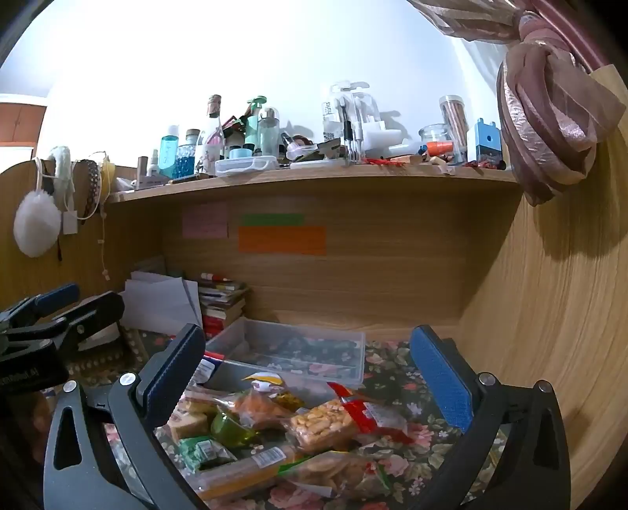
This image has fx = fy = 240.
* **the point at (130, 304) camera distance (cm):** 44.8
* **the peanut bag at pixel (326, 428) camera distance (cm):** 22.2
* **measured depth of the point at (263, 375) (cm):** 28.9
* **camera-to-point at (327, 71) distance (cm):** 45.1
